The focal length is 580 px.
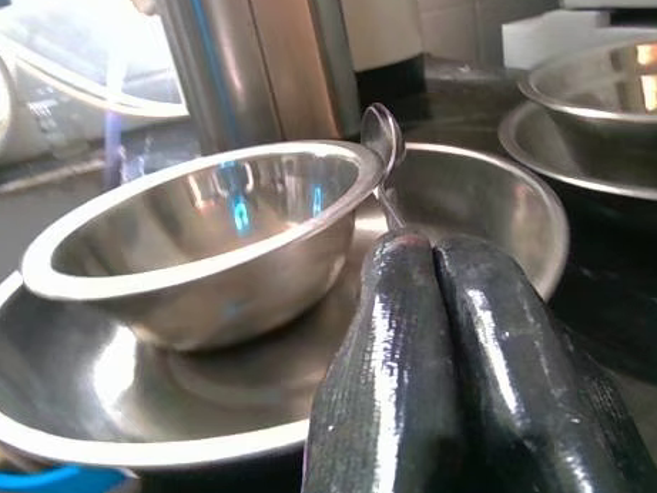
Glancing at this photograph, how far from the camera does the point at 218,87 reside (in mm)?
340

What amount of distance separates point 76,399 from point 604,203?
0.181 metres

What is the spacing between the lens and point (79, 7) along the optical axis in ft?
1.643

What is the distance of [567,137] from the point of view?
209 mm

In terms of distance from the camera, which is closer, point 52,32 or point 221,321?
point 221,321

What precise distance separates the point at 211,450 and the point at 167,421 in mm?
65

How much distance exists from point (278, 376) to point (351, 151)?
8.2 centimetres

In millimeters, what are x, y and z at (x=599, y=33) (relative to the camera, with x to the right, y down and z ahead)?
(230, -181, 454)

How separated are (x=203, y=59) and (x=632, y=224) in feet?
0.831

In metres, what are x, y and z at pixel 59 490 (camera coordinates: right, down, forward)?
(-0.065, 0.059, 0.144)

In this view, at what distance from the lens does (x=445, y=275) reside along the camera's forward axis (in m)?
0.078

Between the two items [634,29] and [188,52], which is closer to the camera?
[188,52]

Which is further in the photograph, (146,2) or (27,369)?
(146,2)

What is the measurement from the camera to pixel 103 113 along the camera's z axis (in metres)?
0.516

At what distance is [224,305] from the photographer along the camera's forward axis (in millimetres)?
166

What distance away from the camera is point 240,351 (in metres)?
0.189

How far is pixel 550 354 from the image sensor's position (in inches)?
2.42

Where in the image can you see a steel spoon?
(384, 138)
